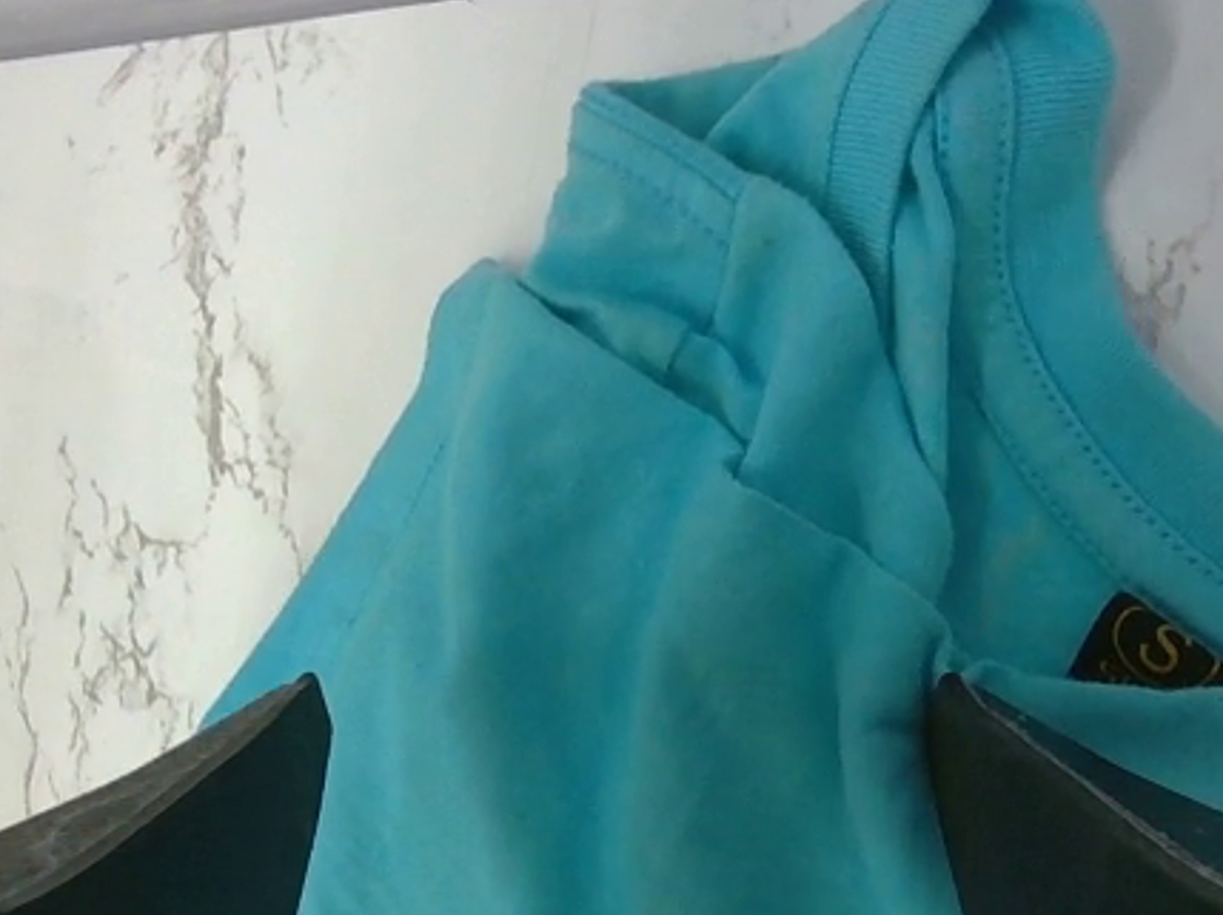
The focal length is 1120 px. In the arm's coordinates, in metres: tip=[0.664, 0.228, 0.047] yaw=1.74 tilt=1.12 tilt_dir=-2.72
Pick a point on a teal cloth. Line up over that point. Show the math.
Teal cloth: at (811, 431)
Where the gripper would land: (646, 712)
Gap right in the image ≈ 0.025 m
Gap up in the image ≈ 0.037 m
Image right, in the arm's axes = (cos(yaw), sin(yaw)) = (cos(1.74), sin(1.74)) = (-0.168, 0.986)
Image up, in the arm's axes = (-sin(yaw), cos(yaw)) = (-0.986, -0.168)
Move = gap right * image right + gap up * image up = 0.025 * (-0.168, 0.986) + 0.037 * (-0.986, -0.168) = (-0.041, 0.018) m
New position = tip + move = (0.664, 0.228) + (-0.041, 0.018) = (0.623, 0.246) m
Length of the move = sqrt((-0.041)^2 + 0.018^2) = 0.045 m
Lined up before the move (within 0.02 m)? 0.045 >= 0.02, so no
